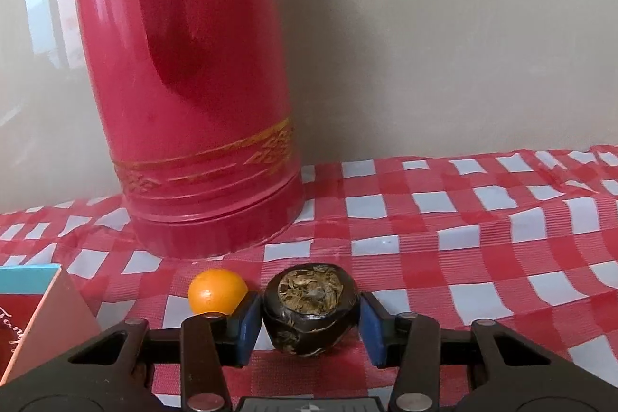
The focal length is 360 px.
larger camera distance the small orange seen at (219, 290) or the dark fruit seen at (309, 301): the small orange
